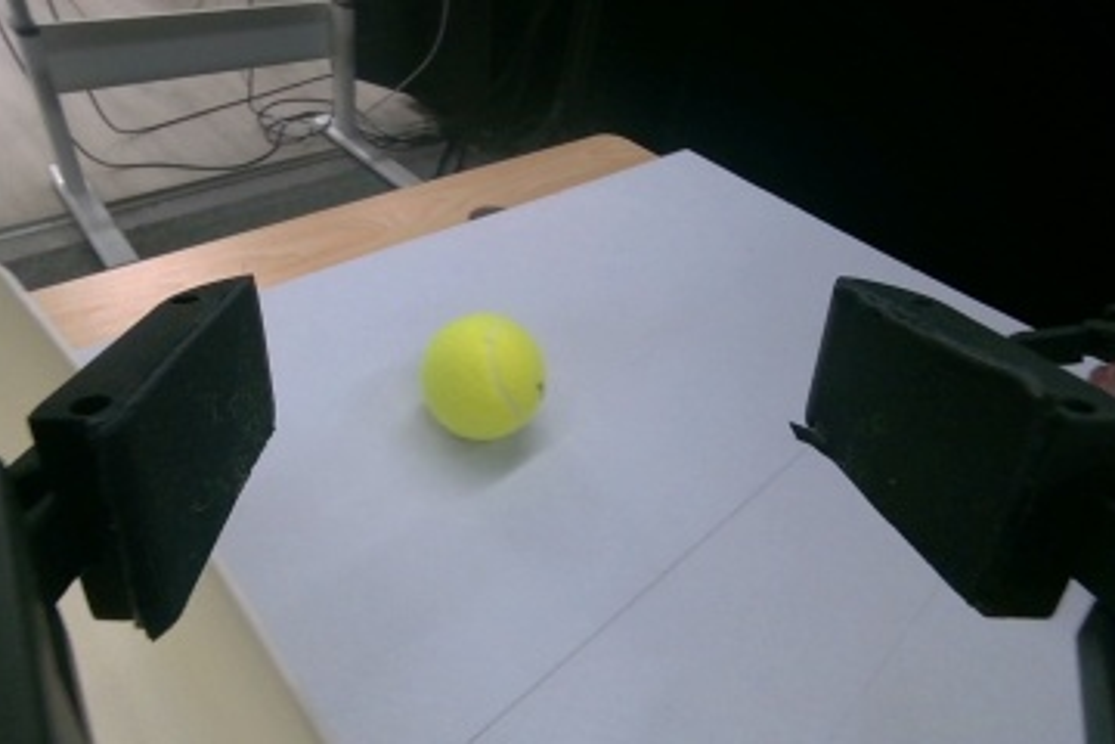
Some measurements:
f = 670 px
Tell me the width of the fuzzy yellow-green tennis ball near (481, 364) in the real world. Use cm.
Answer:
About 6.1 cm.
